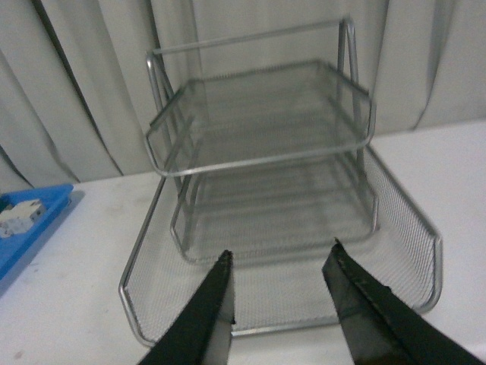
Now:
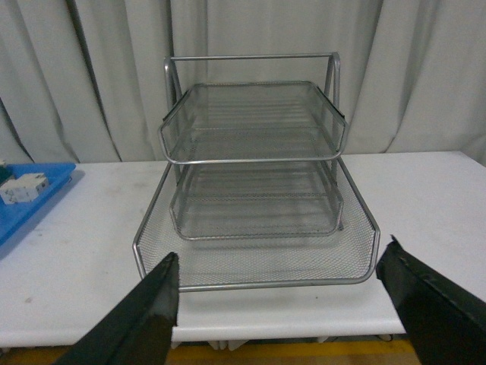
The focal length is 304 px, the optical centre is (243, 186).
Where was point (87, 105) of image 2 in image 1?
[76, 119]
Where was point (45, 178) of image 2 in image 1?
[40, 204]
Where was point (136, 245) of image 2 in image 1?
[123, 287]
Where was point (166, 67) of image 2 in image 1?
[149, 63]
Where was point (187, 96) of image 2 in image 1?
[179, 94]
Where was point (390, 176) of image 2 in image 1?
[426, 156]
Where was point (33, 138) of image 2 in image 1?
[27, 163]
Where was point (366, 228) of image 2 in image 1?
[419, 233]
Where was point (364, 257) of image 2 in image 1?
[422, 274]
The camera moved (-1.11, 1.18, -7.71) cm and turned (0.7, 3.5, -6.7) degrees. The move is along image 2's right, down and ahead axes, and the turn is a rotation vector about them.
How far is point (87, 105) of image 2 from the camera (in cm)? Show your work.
Same point in image 1: (76, 119)
Lens distortion: small
Corrected for the turn = (76, 119) rotated by (-0.7, -3.5, 6.7) degrees = (61, 100)
Parallax in x = 61 - 87 = -26 px
Pixels from centre = 61 - 243 = -182 px
Depth = (focal length × move right - pixels from centre × move ahead) / parallax = (304 × (-1.11) - (-182) × (-7.71)) / (-26) = (-337.44 - 1403.22) / (-26) = -1740.66 / (-26) = 66.9 cm
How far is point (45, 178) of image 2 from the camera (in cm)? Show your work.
Same point in image 1: (40, 204)
Lens distortion: small
Corrected for the turn = (40, 204) rotated by (-0.7, -3.5, 6.7) degrees = (11, 183)
Parallax in x = 11 - 45 = -34 px
Pixels from centre = 11 - 243 = -232 px
Depth = (focal length × move right - pixels from centre × move ahead) / parallax = (304 × (-1.11) - (-232) × (-7.71)) / (-34) = (-337.44 - 1788.72) / (-34) = -2126.16 / (-34) = 62.5 cm
